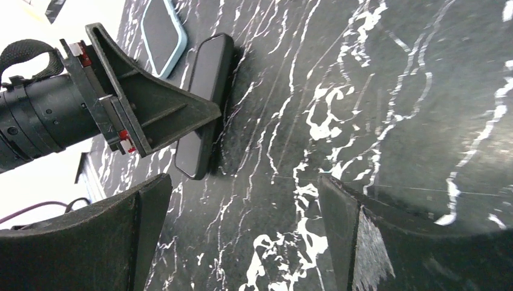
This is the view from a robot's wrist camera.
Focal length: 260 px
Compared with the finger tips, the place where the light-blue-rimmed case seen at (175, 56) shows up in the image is higher.
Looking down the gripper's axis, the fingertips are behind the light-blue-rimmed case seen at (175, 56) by 0.24 m.
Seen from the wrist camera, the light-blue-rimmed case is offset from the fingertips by 0.10 m left.
